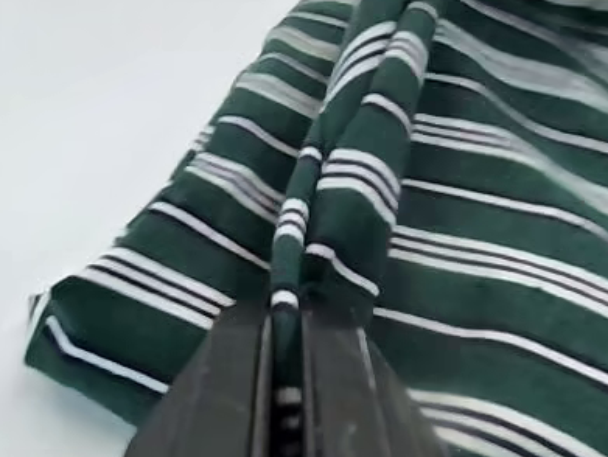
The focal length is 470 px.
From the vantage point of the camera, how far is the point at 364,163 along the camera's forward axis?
104 mm

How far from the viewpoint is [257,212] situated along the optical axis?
0.107 m

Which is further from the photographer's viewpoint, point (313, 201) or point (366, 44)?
point (366, 44)

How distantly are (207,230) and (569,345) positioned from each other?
0.268 ft

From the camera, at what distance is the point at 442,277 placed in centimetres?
10.9

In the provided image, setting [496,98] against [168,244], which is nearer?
[168,244]

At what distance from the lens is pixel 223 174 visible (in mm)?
111

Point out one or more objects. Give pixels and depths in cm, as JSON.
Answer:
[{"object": "T-shirt", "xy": [540, 272], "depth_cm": 11.3}]

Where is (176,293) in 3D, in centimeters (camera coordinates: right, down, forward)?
(-2.6, 1.3, 9.4)

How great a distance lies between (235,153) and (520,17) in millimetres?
127

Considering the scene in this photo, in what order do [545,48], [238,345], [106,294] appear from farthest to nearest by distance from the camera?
[545,48] → [106,294] → [238,345]

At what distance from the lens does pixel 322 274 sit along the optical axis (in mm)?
92

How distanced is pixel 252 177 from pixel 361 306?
4.1 centimetres

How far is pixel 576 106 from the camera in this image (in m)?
0.158

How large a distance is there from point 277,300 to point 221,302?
0.016 m

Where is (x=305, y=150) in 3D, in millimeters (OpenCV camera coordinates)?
(0, -18, 111)

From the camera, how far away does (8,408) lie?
0.343 feet

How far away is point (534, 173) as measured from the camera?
0.132 m
